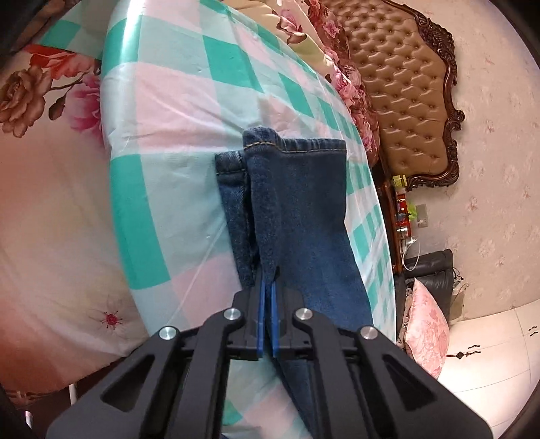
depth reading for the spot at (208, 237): 4 inches
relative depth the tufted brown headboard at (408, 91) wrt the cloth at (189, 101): 34 inches
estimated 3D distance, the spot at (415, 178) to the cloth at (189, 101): 59 inches
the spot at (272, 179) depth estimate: 5 inches
